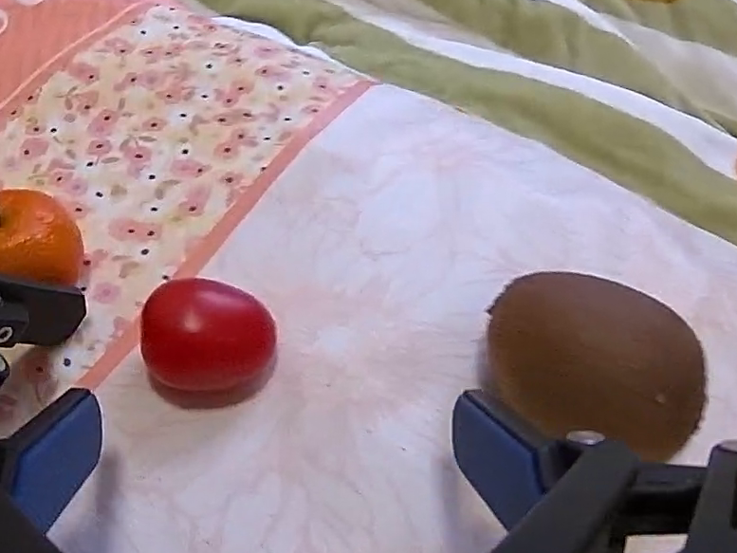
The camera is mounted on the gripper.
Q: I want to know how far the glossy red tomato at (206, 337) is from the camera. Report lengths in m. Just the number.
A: 0.180
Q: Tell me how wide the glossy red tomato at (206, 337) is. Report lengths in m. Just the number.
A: 0.036
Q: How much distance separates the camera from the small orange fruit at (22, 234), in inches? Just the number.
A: 7.5
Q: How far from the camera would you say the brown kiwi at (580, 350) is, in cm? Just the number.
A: 16.6
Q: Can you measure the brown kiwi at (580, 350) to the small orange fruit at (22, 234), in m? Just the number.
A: 0.153
